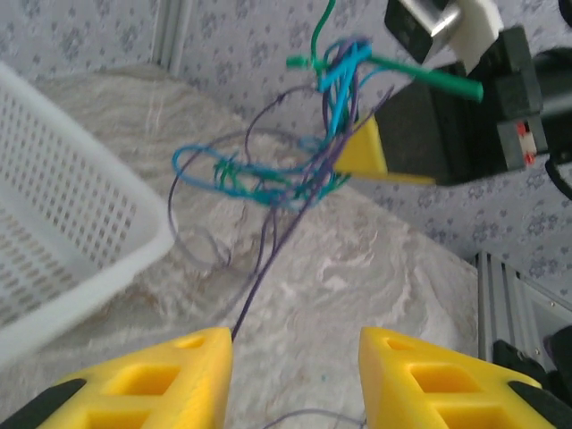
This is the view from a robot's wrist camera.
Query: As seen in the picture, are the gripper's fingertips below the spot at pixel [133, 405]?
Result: No
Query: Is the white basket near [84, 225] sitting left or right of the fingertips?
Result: Left
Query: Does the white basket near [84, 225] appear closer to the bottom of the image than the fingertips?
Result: No
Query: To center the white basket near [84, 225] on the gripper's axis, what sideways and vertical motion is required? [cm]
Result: Left 18.2 centimeters, down 6.7 centimeters
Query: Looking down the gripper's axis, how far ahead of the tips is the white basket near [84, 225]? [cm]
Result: Approximately 19.7 centimeters
